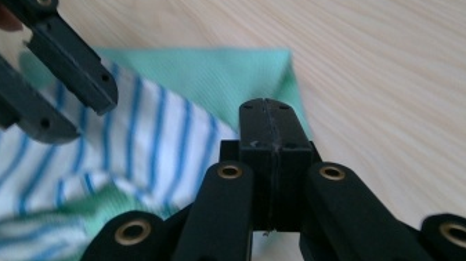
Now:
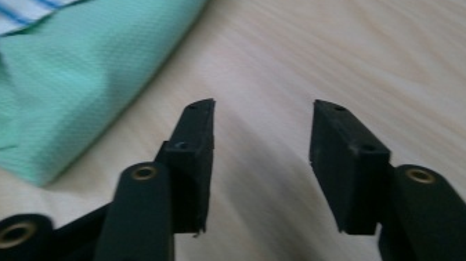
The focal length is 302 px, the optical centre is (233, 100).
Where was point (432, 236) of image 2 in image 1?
on the gripper
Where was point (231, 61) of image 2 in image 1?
hidden
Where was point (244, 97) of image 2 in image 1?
hidden
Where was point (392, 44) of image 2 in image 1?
hidden
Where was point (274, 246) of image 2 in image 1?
out of view
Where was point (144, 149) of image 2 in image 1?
out of view
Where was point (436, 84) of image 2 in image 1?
hidden
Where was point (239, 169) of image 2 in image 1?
out of view
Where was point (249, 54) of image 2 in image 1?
hidden
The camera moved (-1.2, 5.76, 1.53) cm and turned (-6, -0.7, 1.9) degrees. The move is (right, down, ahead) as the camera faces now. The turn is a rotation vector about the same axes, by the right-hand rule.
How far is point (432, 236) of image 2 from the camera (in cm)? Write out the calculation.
In image 1: it moves with the camera, so can't triangulate
Depth by eye ≈ 5.0 cm
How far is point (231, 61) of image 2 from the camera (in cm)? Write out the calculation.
In image 1: hidden, so can't triangulate
Depth by eye ≈ 14.7 cm
